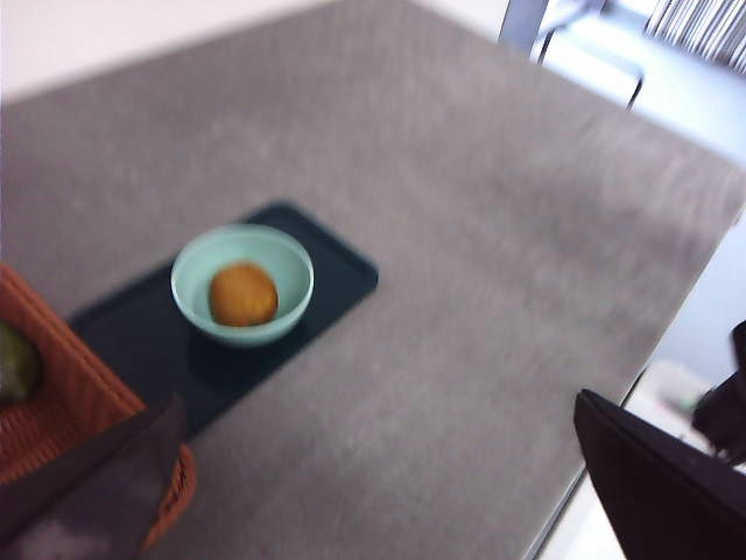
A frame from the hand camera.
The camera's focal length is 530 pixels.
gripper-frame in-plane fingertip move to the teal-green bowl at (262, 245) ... left: 11.8 cm; down: 7.8 cm
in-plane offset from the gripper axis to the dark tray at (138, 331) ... left: 22.2 cm; down: 14.1 cm
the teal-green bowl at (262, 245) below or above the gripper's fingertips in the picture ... above
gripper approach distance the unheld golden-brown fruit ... 32.9 cm
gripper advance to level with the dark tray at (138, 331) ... 32.9 cm
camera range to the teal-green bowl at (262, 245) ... 51.7 cm
